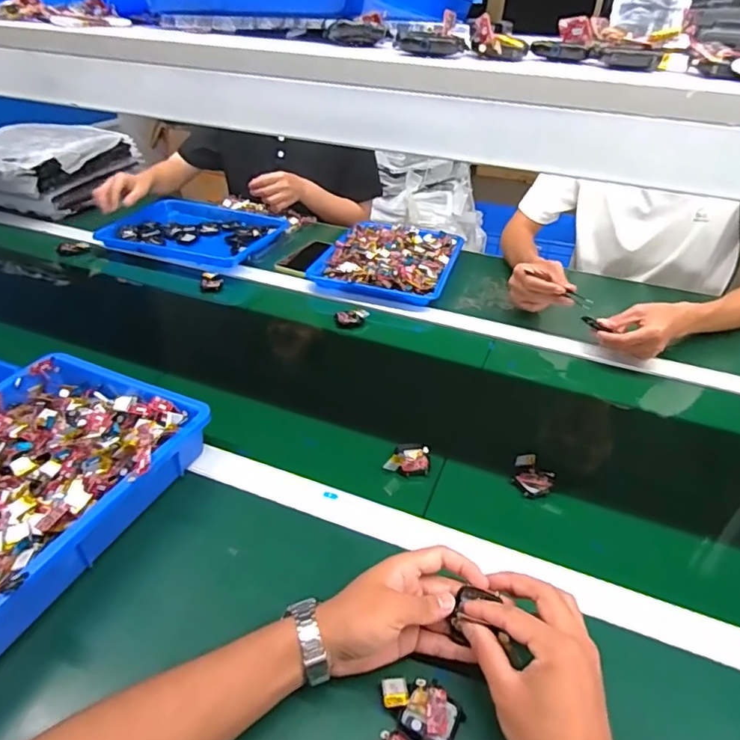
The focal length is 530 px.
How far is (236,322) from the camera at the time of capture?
4.277 ft

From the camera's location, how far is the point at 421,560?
42.7 centimetres

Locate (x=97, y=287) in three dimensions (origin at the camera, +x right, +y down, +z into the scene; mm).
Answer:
(-633, -193, 1230)

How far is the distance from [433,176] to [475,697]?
1.57m

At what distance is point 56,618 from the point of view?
46.2 centimetres

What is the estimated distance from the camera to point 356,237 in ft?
3.44

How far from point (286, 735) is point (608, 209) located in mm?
981

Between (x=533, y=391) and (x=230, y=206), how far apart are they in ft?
2.73

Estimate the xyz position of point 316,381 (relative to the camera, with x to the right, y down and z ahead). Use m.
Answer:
(-0.138, 0.027, 1.363)

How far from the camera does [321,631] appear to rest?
0.39 meters

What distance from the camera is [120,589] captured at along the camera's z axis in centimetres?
49.0

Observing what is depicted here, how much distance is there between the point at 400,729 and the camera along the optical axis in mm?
393

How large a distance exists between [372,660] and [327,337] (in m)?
1.11

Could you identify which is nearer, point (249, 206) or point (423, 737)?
point (423, 737)

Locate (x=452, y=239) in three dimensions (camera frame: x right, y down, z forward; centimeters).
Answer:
(17.0, -27.0, 108.7)

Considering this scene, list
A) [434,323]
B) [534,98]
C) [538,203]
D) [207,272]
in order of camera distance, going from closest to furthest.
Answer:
[534,98], [434,323], [207,272], [538,203]

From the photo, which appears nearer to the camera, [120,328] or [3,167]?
[3,167]

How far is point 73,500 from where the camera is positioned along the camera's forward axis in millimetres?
489

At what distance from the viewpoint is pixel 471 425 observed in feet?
4.30

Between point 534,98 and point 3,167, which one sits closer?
point 534,98

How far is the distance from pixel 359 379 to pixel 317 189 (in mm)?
493

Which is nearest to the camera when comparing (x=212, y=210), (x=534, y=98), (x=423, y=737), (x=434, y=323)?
(x=534, y=98)

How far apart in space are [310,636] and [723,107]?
42.5cm
